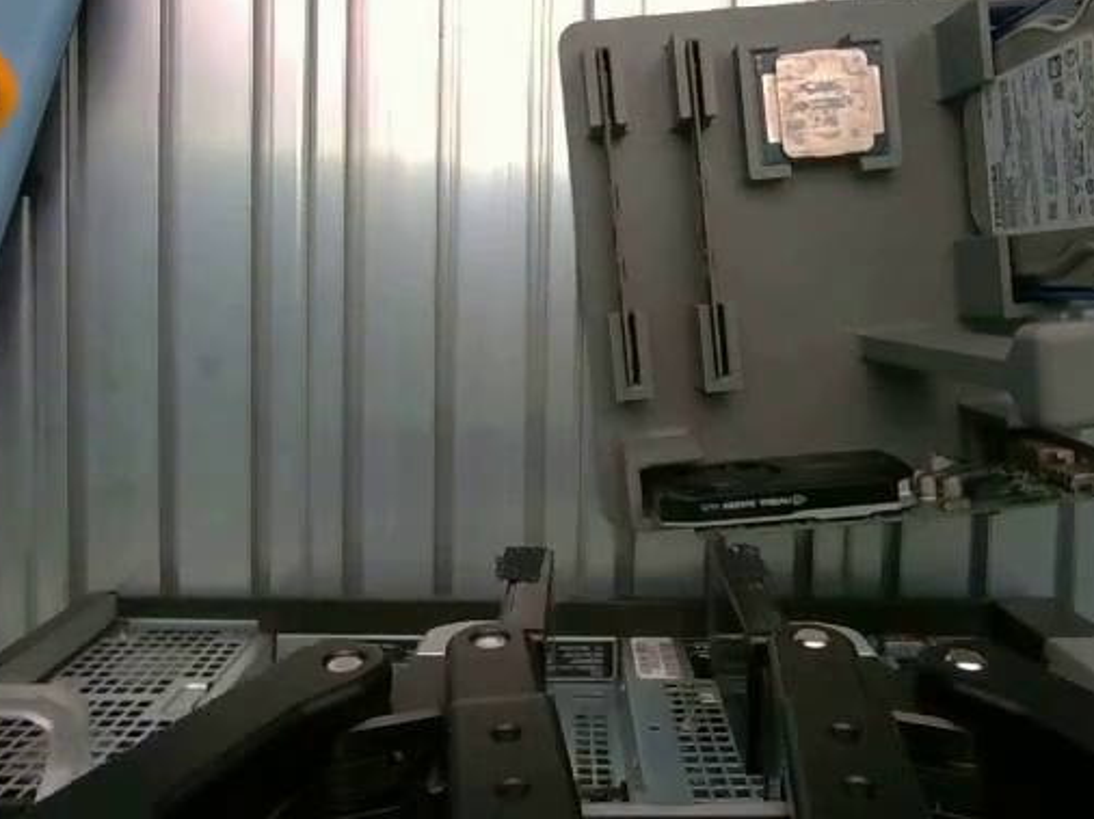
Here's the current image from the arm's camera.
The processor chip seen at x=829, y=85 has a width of 44 mm.
